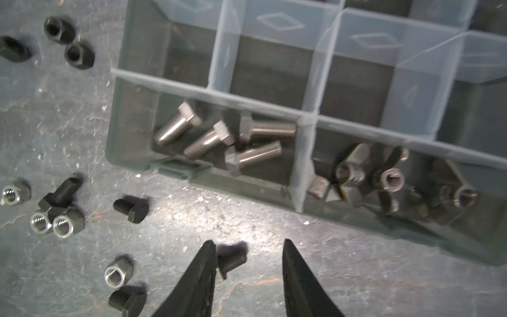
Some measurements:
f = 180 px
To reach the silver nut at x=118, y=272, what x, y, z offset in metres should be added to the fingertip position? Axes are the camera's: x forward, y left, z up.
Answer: (0.099, 0.141, -0.072)
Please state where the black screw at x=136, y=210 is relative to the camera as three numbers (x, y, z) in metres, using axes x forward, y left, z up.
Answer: (0.176, 0.112, -0.054)
